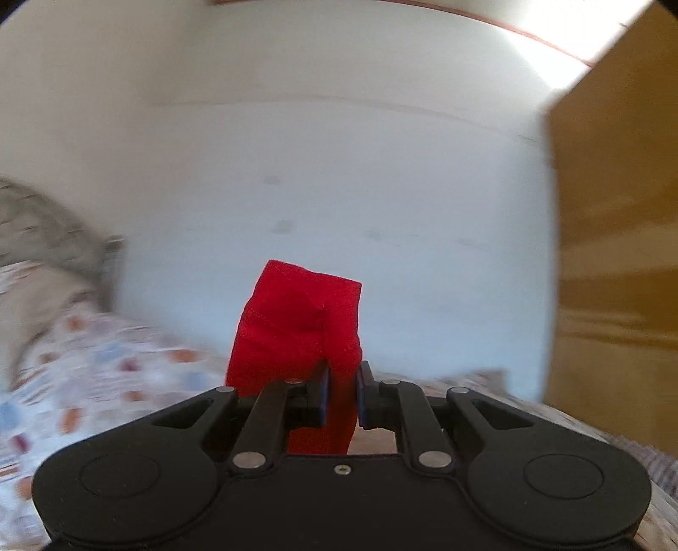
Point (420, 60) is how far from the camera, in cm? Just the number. 141
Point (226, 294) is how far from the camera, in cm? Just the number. 138
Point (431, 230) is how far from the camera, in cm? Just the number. 136
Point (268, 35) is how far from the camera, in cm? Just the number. 144
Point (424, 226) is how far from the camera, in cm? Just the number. 136
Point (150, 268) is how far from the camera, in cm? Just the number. 139
